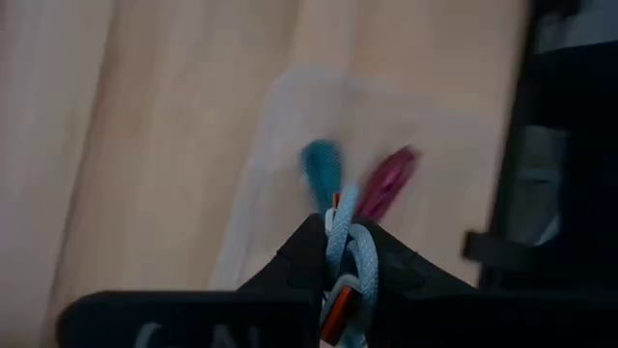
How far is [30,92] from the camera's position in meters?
0.228

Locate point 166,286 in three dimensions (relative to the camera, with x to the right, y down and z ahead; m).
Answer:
(-0.113, 0.085, 0.242)

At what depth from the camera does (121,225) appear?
0.237 metres

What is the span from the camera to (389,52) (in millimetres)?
268

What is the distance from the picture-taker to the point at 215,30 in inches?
9.71

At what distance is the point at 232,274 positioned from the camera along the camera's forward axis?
249 mm

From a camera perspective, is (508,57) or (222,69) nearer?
(222,69)

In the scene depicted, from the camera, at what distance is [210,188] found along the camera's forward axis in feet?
0.809

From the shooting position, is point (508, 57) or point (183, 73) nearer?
point (183, 73)

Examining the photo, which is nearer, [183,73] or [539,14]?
[183,73]

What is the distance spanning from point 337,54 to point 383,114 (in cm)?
6.4

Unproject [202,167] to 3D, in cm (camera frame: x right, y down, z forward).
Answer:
(-8.6, -0.8, 24.6)

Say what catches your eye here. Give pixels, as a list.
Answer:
- light blue cable (366, 259)

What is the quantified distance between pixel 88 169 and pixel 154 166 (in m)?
0.048

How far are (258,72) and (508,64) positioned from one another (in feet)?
0.746

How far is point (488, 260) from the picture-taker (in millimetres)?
276

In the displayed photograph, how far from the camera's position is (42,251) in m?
0.229

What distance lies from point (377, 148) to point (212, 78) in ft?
0.477
